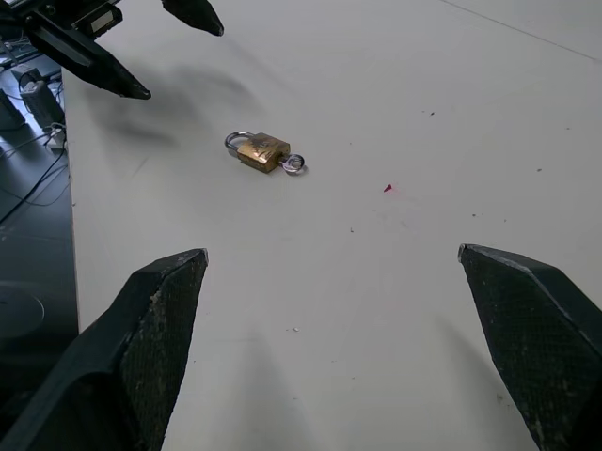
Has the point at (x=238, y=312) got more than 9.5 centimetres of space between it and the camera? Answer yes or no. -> Yes
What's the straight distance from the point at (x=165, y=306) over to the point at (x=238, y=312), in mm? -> 86 millimetres or so.
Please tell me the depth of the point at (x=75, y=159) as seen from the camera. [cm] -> Roughly 23.0 centimetres.
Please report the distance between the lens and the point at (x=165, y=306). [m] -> Approximately 0.073 metres.
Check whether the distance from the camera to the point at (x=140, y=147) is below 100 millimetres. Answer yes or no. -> No
